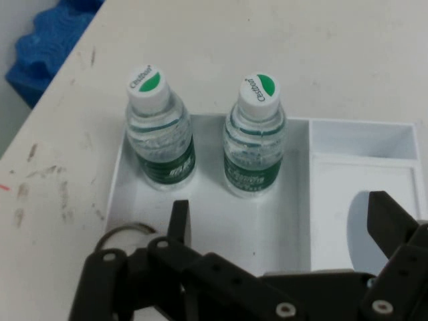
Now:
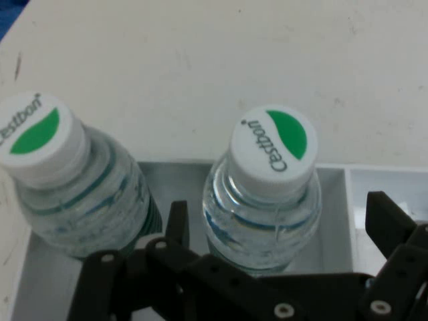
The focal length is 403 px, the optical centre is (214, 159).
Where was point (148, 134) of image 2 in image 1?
[184, 104]
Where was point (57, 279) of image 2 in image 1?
[130, 189]
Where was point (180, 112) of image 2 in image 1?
[206, 89]
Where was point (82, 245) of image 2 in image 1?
[158, 151]
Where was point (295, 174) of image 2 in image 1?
[269, 102]
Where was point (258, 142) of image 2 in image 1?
[252, 88]
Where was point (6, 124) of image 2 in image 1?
[135, 78]
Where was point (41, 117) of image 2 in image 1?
[150, 76]
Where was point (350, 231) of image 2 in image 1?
[308, 154]
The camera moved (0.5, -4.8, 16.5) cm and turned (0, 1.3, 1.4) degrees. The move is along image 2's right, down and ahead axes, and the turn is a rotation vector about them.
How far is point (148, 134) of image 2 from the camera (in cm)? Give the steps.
Match in image 1: (184, 104)
Lens distortion: small
Corrected for the turn = (184, 104) rotated by (0, -1.3, -1.4) degrees = (173, 105)
Parallax in y = 105 − 134 = -29 px
Pixels from centre = 105 − 159 = -54 px
Depth = (focal length × move down − pixels from centre × move ahead) / parallax = (403 × (-4.8) − (-54) × 16.5) / (-29) = (-1934.4 − (-891)) / (-29) = -1043.4 / (-29) = 36.0 cm
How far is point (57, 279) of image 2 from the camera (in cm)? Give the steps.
Match in image 1: (130, 189)
Lens distortion: small
Corrected for the turn = (130, 189) rotated by (0, -1.3, -1.4) degrees = (121, 191)
Parallax in y = 191 − 279 = -88 px
Pixels from centre = 191 − 159 = 32 px
Depth = (focal length × move down − pixels from centre × move ahead) / parallax = (403 × (-4.8) − 32 × 16.5) / (-88) = (-1934.4 − 528) / (-88) = -2462.4 / (-88) = 28.0 cm
